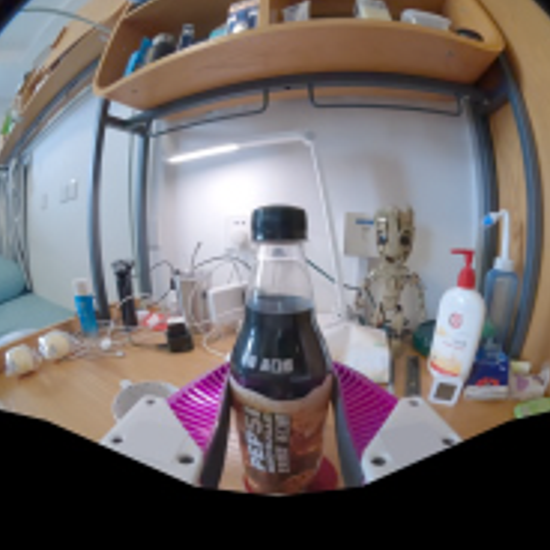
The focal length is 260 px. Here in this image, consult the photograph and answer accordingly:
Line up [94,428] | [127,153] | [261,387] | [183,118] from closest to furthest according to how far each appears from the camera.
1. [261,387]
2. [94,428]
3. [183,118]
4. [127,153]

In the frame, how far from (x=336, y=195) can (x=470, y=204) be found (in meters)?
0.323

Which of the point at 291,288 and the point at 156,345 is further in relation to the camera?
the point at 156,345

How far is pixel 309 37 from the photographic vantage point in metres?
0.265

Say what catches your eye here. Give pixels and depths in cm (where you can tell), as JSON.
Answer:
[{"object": "shelves", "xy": [273, 61], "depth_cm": 34.4}, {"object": "bottle", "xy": [279, 360], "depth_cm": 10.7}, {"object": "shelf", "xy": [297, 58], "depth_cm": 33.3}, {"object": "bright strip lamp", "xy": [204, 153]}]

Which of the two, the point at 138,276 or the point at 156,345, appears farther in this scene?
the point at 138,276

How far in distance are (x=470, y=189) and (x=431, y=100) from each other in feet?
0.732

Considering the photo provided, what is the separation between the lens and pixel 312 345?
4.43 inches

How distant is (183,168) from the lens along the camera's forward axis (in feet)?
2.075

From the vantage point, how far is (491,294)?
0.354 meters

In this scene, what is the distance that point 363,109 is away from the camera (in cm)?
47.5

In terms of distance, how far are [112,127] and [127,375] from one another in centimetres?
58.3

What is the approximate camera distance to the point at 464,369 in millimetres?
288

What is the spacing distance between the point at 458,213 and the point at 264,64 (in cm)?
50.8

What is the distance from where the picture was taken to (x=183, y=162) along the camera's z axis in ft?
2.068

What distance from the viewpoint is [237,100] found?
0.488m

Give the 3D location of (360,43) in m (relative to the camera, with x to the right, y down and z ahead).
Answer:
(0.132, -0.357, 0.263)

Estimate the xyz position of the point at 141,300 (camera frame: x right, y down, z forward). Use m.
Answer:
(-0.384, 0.078, 0.684)
